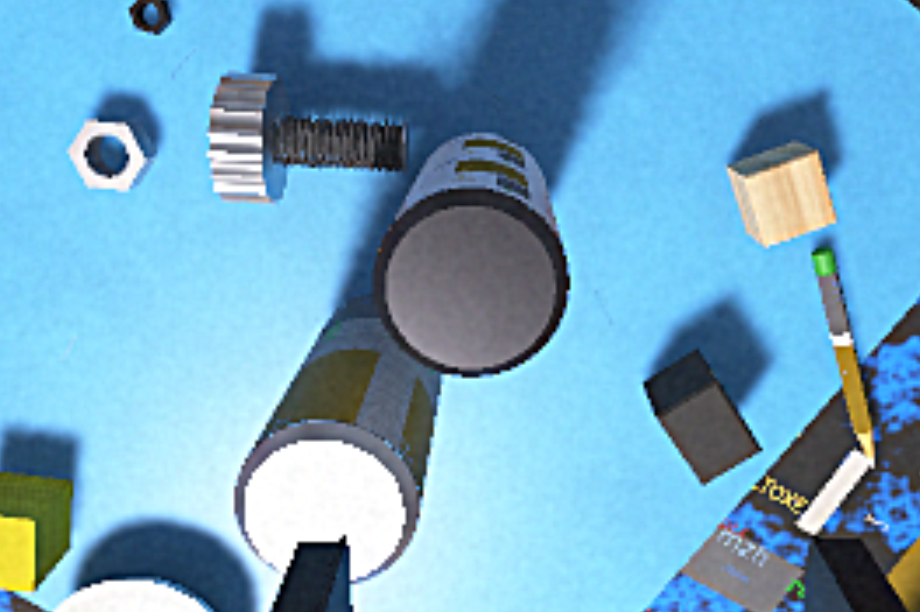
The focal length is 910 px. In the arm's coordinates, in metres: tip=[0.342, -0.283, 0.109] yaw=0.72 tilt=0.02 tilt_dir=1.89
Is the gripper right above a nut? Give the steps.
Nut: pixel (138, 15)
Going straight down, the gripper lands at: (544, 338)
Gap right in the picture ≈ -0.149 m
Gap up in the picture ≈ 0.084 m
Picture right, in the arm's axes = (cos(yaw), sin(yaw)) = (cos(0.72), sin(0.72)) = (0.752, 0.659)
Picture up, in the arm's axes = (-sin(yaw), cos(yaw)) = (-0.659, 0.752)
Move = gap right × picture right + gap up × picture up = -0.149 × (0.752, 0.659) + 0.084 × (-0.659, 0.752) = (-0.167, -0.035) m
Goal = tip + move = (0.342, -0.283) + (-0.167, -0.035) = (0.175, -0.318) m
Distance to move = √((-0.167)² + (-0.035)²) = 0.171 m
Lined up (within 0.02 m)? 0.171 ≥ 0.02, so no
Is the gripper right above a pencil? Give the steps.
Pencil: pixel (844, 347)
Going straight down, the gripper lands at: (544, 338)
Gap right in the picture ≈ 0.131 m
Gap up in the picture ≈ -0.047 m
Picture right, in the arm's axes = (cos(yaw), sin(yaw)) = (cos(0.72), sin(0.72)) = (0.752, 0.659)
Picture up, in the arm's axes = (-sin(yaw), cos(yaw)) = (-0.659, 0.752)
Move = gap right × picture right + gap up × picture up = 0.131 × (0.752, 0.659) + (-0.047) × (-0.659, 0.752) = (0.129, 0.051) m
Goal = tip + move = (0.342, -0.283) + (0.129, 0.051) = (0.471, -0.232) m
Distance to move = √(0.129² + 0.051²) = 0.139 m
Lined up (within 0.02 m)? 0.139 ≥ 0.02, so no
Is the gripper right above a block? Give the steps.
Block: pixel (701, 417)
Going straight down, the gripper lands at: (544, 338)
Gap right in the picture ≈ 0.066 m
Gap up in the picture ≈ -0.066 m
Picture right, in the arm's axes = (cos(yaw), sin(yaw)) = (cos(0.72), sin(0.72)) = (0.752, 0.659)
Picture up, in the arm's axes = (-sin(yaw), cos(yaw)) = (-0.659, 0.752)
Move = gap right × picture right + gap up × picture up = 0.066 × (0.752, 0.659) + (-0.066) × (-0.659, 0.752) = (0.093, -0.006) m
Goal = tip + move = (0.342, -0.283) + (0.093, -0.006) = (0.435, -0.289) m
Distance to move = √(0.093² + (-0.006)²) = 0.093 m
Lined up (within 0.02 m)? 0.093 ≥ 0.02, so no
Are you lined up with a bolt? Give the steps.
Bolt: pixel (274, 141)
Going straight down, the gripper lands at: (544, 338)
Gap right in the picture ≈ -0.094 m
Gap up in the picture ≈ 0.041 m
Picture right, in the arm's axes = (cos(yaw), sin(yaw)) = (cos(0.72), sin(0.72)) = (0.752, 0.659)
Picture up, in the arm's axes = (-sin(yaw), cos(yaw)) = (-0.659, 0.752)
Move = gap right × picture right + gap up × picture up = -0.094 × (0.752, 0.659) + 0.041 × (-0.659, 0.752) = (-0.098, -0.031) m
Goal = tip + move = (0.342, -0.283) + (-0.098, -0.031) = (0.244, -0.314) m
Distance to move = √((-0.098)² + (-0.031)²) = 0.103 m
Lined up (within 0.02 m)? 0.103 ≥ 0.02, so no
